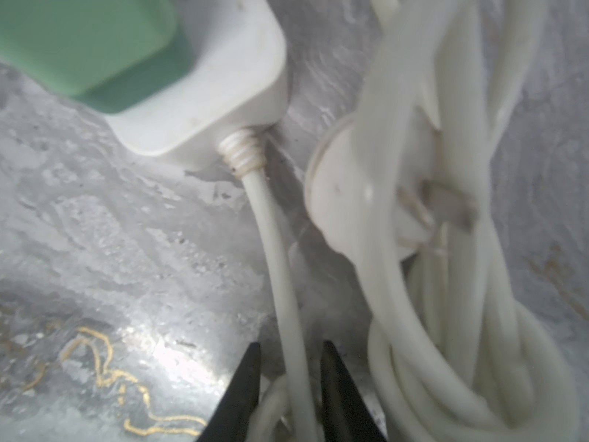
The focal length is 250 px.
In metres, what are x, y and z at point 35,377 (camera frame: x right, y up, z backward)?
(-0.097, -0.055, -0.093)

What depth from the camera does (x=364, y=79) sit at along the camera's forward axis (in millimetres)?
88

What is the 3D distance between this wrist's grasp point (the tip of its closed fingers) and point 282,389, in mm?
15

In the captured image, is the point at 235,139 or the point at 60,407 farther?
the point at 60,407

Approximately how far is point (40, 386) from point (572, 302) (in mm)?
209

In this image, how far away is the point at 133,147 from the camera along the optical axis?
0.058 metres

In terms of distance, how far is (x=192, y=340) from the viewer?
9.5 centimetres

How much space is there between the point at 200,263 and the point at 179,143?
46mm

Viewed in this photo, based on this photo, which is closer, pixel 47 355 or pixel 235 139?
pixel 235 139

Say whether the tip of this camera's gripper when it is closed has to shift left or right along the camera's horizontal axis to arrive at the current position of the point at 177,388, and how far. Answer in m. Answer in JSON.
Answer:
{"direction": "left", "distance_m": 0.046}

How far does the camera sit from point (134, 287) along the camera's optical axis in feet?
0.302

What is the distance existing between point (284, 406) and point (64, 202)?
0.100m

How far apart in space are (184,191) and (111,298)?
0.046 metres

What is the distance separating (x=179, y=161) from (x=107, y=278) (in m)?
0.057

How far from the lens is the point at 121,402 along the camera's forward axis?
0.315 feet

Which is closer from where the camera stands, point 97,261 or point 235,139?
point 235,139

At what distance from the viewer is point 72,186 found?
8.7cm

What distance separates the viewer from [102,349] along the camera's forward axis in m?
0.094

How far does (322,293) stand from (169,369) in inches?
2.53

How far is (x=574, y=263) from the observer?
0.322 ft

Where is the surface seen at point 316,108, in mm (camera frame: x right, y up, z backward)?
(8, 37, -88)

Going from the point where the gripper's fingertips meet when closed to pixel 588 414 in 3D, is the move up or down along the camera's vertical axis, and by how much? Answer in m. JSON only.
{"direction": "down", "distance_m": 0.025}

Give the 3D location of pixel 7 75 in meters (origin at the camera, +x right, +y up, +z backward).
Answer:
(-0.098, 0.046, -0.083)

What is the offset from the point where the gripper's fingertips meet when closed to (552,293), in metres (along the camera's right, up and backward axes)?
(0.102, 0.023, -0.003)

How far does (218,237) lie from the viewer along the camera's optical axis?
0.091 metres
